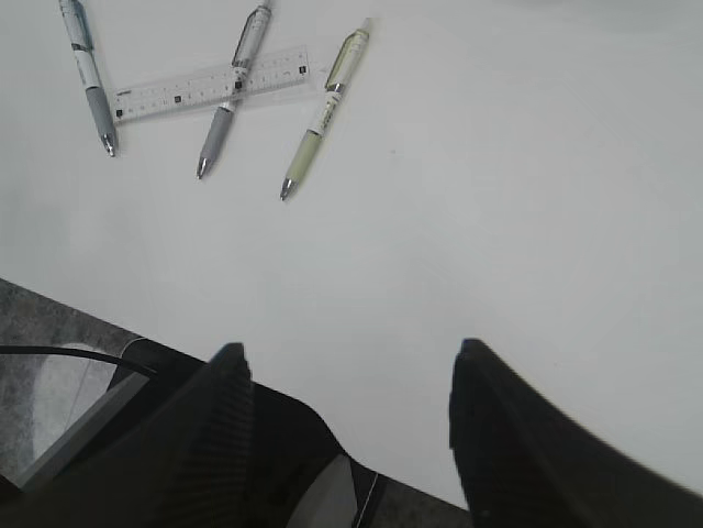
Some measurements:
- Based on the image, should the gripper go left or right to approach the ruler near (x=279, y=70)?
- Left
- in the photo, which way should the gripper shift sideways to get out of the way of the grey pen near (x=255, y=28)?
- Right
